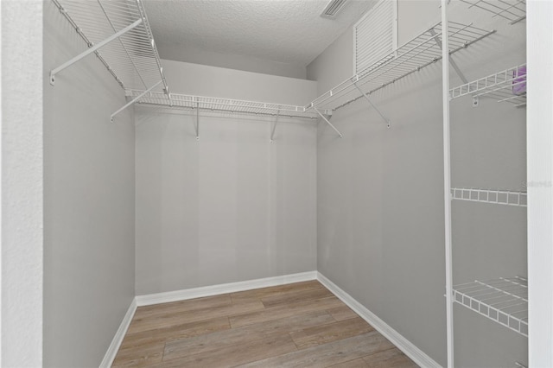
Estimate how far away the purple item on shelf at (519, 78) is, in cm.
95.4
